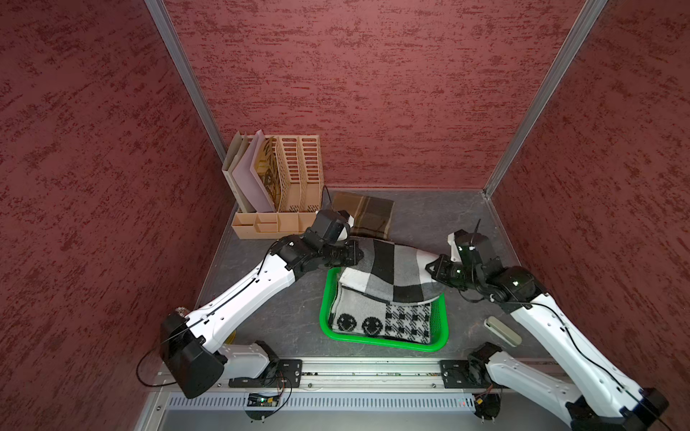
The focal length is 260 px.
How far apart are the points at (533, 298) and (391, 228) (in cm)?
65.1
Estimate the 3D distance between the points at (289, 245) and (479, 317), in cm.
70.7
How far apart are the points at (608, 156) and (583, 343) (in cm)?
54.1
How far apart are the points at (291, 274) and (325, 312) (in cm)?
34.7
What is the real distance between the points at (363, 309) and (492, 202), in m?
0.848
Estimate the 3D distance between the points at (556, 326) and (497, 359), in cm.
25.6
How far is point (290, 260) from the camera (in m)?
0.498
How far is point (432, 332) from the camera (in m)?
0.779
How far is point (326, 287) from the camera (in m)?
0.822
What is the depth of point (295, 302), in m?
0.889
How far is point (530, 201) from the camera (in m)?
0.988
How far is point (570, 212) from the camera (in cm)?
80.8
